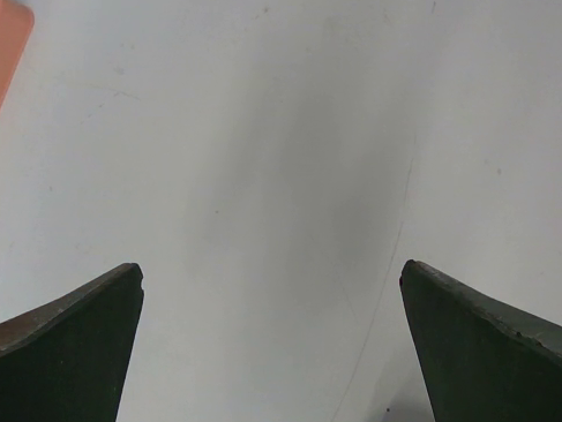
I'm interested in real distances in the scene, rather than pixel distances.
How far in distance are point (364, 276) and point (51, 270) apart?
29.8cm

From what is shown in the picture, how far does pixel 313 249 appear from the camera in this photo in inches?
14.76

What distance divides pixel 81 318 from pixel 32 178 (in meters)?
0.41

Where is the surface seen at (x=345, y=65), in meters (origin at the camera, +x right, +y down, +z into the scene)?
(0.056, -0.126, 0.393)

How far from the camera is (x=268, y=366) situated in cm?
36.9

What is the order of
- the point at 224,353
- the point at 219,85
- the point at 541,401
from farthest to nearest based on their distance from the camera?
the point at 219,85, the point at 224,353, the point at 541,401

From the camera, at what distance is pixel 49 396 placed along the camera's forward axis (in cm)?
8.7

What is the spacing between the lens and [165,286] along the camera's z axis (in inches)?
15.79

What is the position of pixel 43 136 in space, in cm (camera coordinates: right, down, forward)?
(-24.4, -7.6, 45.8)

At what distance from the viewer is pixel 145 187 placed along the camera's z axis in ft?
1.38

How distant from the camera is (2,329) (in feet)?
0.30

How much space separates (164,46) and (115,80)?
59mm

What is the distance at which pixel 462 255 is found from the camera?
347mm

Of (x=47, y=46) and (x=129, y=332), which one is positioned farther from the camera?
(x=47, y=46)

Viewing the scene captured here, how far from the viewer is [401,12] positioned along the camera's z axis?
38.9 cm

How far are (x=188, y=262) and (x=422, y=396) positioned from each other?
8.68 inches

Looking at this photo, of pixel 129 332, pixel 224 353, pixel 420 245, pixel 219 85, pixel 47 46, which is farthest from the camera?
pixel 47 46

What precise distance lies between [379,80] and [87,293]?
1.081ft

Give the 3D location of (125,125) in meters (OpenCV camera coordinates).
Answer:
(-0.151, -0.083, 0.436)

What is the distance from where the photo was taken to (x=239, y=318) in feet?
1.25

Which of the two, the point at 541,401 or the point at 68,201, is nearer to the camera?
the point at 541,401

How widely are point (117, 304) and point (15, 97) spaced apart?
447 mm

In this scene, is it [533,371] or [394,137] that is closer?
[533,371]
